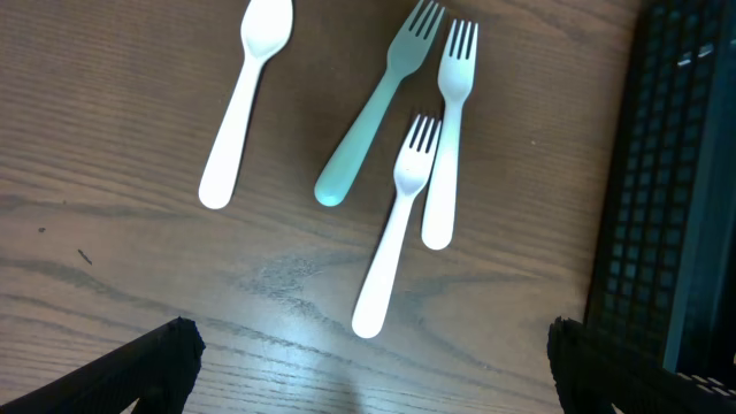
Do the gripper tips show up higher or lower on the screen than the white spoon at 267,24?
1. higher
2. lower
2. lower

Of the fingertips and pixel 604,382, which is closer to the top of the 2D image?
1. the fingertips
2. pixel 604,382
1. the fingertips

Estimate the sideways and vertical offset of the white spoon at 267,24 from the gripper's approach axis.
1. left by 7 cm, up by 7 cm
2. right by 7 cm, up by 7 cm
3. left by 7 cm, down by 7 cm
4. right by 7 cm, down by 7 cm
1. left by 7 cm, up by 7 cm

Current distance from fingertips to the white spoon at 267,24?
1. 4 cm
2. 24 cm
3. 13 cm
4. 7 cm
2. 24 cm

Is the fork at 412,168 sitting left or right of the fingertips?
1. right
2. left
1. right

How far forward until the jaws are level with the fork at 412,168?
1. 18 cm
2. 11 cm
1. 18 cm

